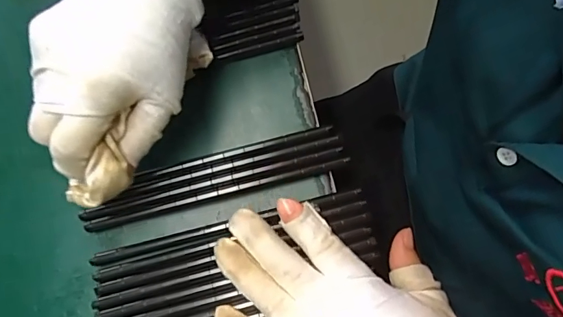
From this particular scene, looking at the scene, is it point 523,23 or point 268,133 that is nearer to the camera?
point 523,23

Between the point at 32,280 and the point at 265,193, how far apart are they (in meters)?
0.158

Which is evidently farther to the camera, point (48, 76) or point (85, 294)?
point (85, 294)

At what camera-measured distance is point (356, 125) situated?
48.8cm

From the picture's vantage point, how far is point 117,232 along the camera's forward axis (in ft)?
0.936

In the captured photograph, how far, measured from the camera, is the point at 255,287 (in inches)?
9.90

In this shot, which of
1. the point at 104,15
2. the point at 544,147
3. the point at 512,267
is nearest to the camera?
the point at 544,147

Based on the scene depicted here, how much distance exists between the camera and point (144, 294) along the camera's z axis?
27.0 centimetres

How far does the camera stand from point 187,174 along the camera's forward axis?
0.952ft

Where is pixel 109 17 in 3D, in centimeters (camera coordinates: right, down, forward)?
(-9.2, -7.6, 23.9)

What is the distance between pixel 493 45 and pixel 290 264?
16.1cm

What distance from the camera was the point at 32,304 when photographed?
27.9 centimetres

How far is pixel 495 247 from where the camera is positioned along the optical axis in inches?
11.08

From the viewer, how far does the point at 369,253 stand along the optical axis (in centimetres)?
26.6

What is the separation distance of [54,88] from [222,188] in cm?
11.2

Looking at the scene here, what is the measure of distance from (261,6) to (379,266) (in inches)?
7.80

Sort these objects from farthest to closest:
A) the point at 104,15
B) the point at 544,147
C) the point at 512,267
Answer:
the point at 512,267, the point at 104,15, the point at 544,147

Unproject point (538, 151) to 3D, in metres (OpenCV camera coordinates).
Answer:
(0.122, -0.003, 0.210)

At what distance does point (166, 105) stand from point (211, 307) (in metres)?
0.121

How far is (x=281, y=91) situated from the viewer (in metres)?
0.312

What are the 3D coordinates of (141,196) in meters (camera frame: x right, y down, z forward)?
(-0.090, 0.025, 0.287)

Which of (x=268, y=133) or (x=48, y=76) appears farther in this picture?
(x=268, y=133)

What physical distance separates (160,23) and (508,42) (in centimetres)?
18.2
